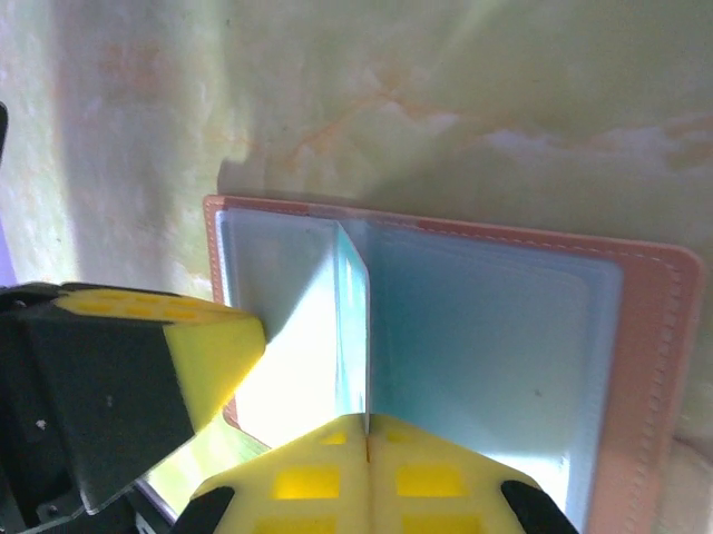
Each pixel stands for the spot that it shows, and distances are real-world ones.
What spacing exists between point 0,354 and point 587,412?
145mm

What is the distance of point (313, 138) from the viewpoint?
133 mm

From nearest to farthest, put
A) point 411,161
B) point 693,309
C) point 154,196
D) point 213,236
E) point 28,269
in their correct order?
point 693,309 < point 411,161 < point 213,236 < point 154,196 < point 28,269

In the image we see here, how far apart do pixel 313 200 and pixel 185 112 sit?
0.259 feet

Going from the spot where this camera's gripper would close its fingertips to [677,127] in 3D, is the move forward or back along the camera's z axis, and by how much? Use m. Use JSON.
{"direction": "back", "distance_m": 0.017}

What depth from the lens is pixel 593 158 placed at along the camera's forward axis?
0.086 meters

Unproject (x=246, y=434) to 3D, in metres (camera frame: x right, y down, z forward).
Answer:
(-0.054, 0.080, 0.206)

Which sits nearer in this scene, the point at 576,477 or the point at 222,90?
the point at 576,477

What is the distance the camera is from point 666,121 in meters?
0.077

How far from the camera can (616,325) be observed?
0.287ft

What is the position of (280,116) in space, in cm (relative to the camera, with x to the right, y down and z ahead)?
(-2.6, -4.9, 14.1)

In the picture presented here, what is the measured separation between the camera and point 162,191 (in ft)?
0.673

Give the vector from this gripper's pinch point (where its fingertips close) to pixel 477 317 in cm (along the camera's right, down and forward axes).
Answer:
(2.7, -2.4, 1.4)

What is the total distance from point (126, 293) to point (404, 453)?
0.416 feet

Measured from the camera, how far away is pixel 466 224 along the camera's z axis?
0.106 m

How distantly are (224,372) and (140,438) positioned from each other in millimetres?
29

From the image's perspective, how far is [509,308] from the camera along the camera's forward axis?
10.1 centimetres

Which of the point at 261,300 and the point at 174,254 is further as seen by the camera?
the point at 174,254

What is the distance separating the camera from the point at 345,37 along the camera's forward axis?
11.7 centimetres

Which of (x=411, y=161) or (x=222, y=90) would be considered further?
(x=222, y=90)

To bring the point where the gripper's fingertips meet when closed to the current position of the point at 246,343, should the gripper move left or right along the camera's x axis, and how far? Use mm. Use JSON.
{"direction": "left", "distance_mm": 41}

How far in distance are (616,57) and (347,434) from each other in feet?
0.282

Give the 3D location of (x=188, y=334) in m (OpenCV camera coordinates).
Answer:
(-0.050, 0.020, 0.128)

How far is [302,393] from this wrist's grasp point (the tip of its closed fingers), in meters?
0.069

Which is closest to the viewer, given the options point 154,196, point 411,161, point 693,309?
point 693,309

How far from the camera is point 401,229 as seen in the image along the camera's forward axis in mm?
118
